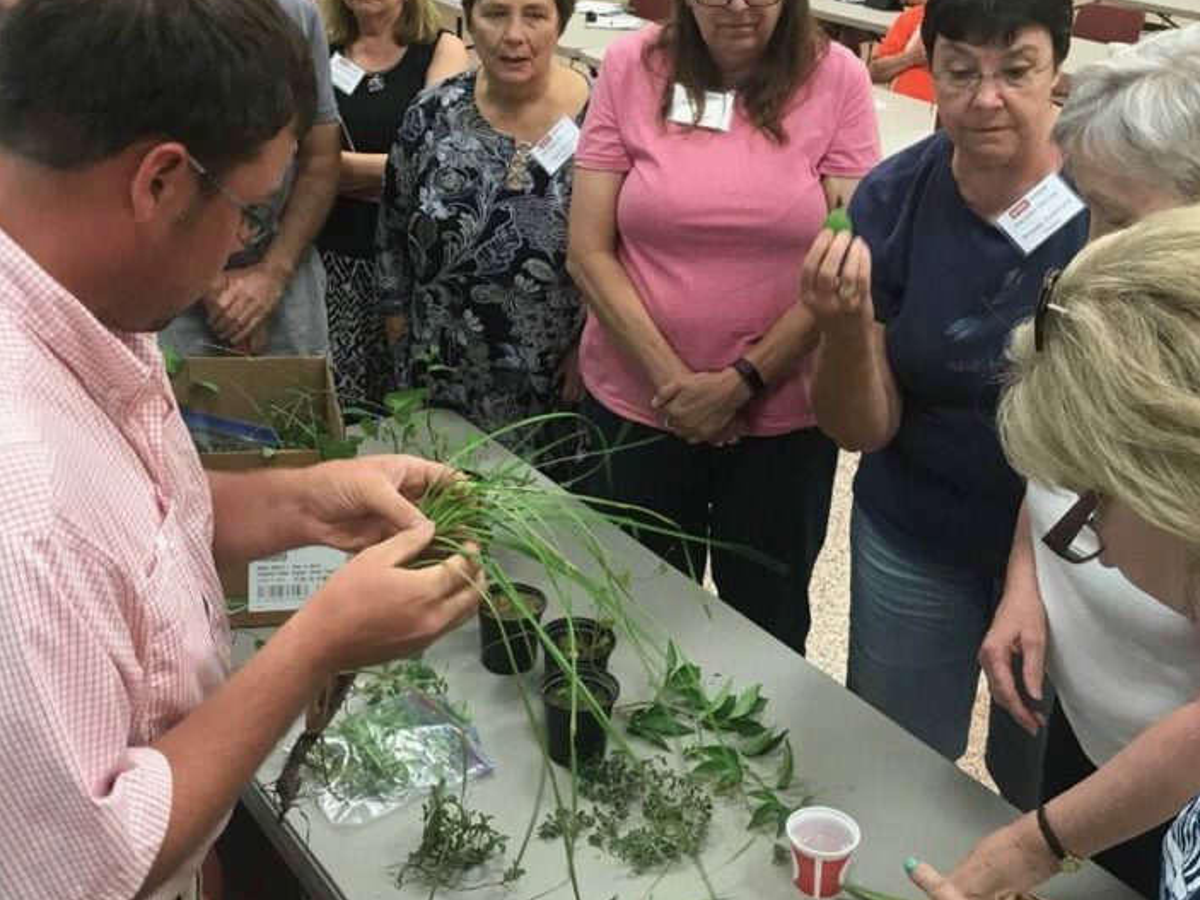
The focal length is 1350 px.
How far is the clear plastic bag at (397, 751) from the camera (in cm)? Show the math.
Edges: (304, 790), (470, 725)
True size ~ 21.7 cm
Size in the image = sqrt((470 - 304)**2 + (790 - 725)**2) = 178 px
Depth = focal length * true size / size in the image = 1350 * 21.7 / 178 = 164.6 cm
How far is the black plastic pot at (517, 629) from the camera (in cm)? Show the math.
Edges: (512, 582), (512, 676)
True size ~ 12.6 cm
Size in the image = 676 - 582 = 94 px
Depth = focal length * true size / size in the image = 1350 * 12.6 / 94 = 181.0 cm
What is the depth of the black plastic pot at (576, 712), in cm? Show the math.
Edges: (581, 667), (581, 766)
True size ~ 11.8 cm
Size in the image = 766 - 667 = 99 px
Depth = focal length * true size / size in the image = 1350 * 11.8 / 99 = 160.9 cm
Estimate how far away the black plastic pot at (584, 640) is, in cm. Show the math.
Edges: (543, 629), (616, 647)
True size ~ 9.6 cm
Size in the image = sqrt((616 - 543)**2 + (647 - 629)**2) = 75 px
Depth = focal length * true size / size in the image = 1350 * 9.6 / 75 = 172.8 cm
